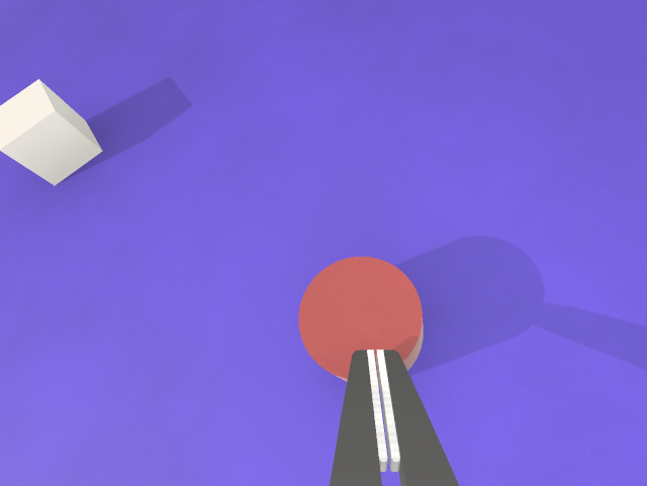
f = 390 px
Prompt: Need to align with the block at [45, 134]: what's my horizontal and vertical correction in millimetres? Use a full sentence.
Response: The end effector points straight at the block at [45, 134] after shifting 148 millimeters left and 30 millimeters up.

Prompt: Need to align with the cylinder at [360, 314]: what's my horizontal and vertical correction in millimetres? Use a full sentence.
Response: The end effector points straight at the cylinder at [360, 314] after shifting 3 millimeters left and 2 millimeters up.

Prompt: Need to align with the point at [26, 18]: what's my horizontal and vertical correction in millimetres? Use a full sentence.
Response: The end effector points straight at the point at [26, 18] after shifting 236 millimeters left and 76 millimeters up.

